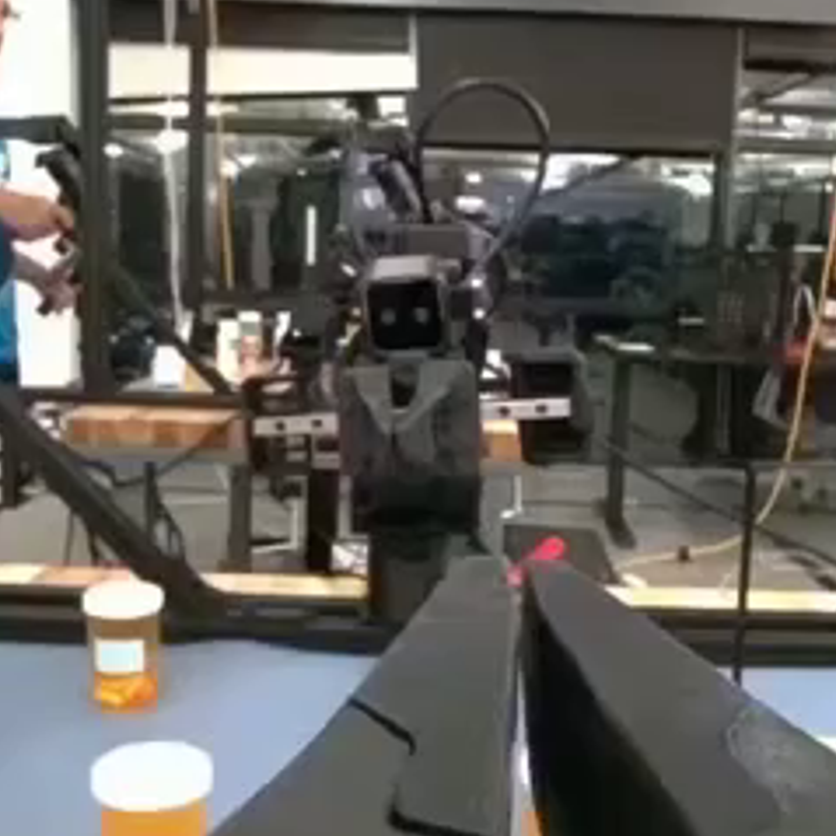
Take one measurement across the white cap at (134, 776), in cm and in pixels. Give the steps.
Physical size ~ 4.6 cm
Endpoints: (92, 776), (211, 776)
Apparent size = 211 - 92 = 119 px
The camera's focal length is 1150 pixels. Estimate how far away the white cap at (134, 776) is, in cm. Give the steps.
Depth = focal length * physical size / apparent size = 1150 * 4.6 / 119 = 44.5 cm
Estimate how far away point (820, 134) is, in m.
4.408
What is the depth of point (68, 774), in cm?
57.7
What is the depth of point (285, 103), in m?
4.170
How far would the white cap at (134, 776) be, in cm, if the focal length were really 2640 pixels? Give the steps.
Depth = focal length * physical size / apparent size = 2640 * 4.6 / 119 = 102.1 cm
